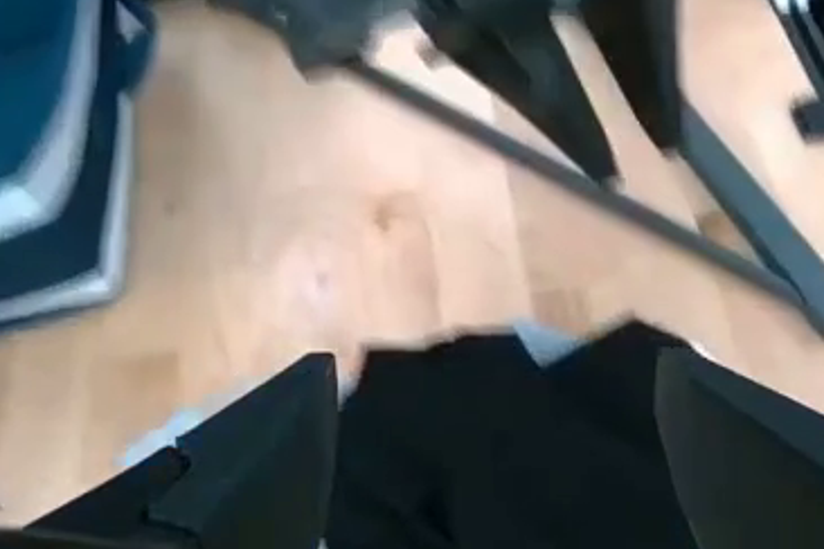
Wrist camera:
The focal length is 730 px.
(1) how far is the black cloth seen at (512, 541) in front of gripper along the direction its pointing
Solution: The along-axis distance from the fingertips to the black cloth seen at (512, 541) works out to 5.2 in.
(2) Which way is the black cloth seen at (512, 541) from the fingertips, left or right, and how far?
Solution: The TCP must translate sideways to align with the black cloth seen at (512, 541), by 0.9 in to the right.
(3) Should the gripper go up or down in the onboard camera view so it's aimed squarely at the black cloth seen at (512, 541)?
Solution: Going by the hand-eye camera, the hand must shift toward the black cloth seen at (512, 541) down.
